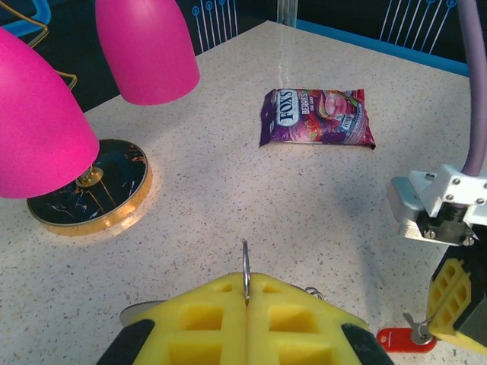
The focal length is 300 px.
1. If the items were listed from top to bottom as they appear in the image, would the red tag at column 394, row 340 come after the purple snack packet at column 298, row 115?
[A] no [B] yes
B
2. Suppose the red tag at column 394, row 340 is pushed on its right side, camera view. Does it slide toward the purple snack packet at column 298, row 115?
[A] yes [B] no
A
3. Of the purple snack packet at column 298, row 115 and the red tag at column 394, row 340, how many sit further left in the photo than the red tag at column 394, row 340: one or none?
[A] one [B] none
A
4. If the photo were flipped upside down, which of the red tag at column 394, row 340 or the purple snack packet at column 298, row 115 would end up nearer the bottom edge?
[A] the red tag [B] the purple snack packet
B
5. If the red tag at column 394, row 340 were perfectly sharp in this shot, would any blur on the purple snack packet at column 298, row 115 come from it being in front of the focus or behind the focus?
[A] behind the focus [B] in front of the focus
A
